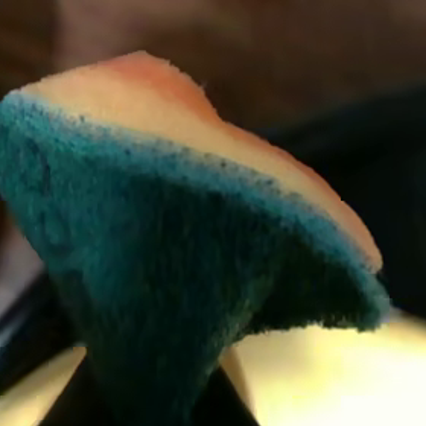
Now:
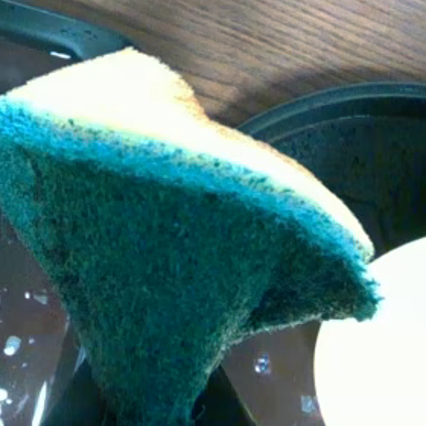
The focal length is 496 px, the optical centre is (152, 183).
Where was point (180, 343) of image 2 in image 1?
on the gripper
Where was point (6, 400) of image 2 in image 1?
out of view
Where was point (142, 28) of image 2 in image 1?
out of view
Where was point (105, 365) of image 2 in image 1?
on the gripper
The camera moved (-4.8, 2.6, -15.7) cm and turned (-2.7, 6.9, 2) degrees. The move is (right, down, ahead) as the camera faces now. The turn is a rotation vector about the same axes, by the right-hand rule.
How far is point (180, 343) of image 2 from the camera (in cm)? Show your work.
In image 1: it moves with the camera, so can't triangulate
Estimated depth ≈ 6.6 cm
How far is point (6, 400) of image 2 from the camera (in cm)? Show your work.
In image 1: out of view, so can't triangulate
Estimated depth ≈ 26.6 cm
